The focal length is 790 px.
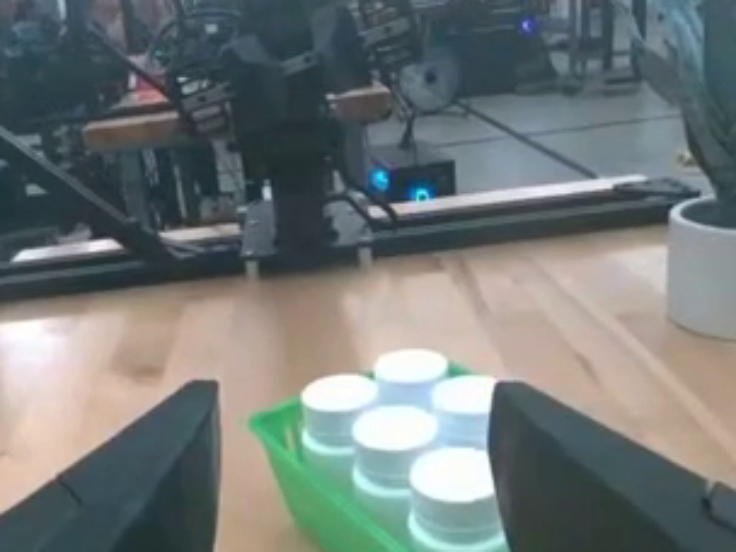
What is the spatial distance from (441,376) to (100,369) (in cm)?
31.3

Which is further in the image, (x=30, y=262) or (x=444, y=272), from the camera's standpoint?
(x=30, y=262)

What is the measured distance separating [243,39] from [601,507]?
0.540m

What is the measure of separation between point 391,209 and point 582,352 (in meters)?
0.310

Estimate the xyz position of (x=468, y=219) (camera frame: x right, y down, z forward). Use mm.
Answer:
(99, -57, 818)

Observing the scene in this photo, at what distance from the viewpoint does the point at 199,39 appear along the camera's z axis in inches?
22.87

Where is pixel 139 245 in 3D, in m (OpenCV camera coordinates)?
(-0.223, -0.029, 0.743)

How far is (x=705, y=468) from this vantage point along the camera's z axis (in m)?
0.409

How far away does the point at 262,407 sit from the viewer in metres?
0.503

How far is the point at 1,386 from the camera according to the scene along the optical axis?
22.11 inches

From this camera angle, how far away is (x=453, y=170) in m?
2.973

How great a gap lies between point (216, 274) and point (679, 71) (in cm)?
43.4

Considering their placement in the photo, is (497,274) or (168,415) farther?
(497,274)

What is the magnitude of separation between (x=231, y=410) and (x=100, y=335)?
0.196 m

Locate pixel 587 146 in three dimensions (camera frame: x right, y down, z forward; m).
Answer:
(1.210, -0.723, 4.592)

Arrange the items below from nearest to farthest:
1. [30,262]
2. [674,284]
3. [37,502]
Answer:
[37,502], [674,284], [30,262]

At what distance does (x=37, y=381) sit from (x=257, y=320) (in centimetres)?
18.1

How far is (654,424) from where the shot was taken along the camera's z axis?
1.481 feet

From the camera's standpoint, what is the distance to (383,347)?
575 millimetres

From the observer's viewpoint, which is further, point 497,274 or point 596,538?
point 497,274

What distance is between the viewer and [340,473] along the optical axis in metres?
0.346

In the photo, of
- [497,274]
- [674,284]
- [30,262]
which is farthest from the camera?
[30,262]

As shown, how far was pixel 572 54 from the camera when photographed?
458.4cm
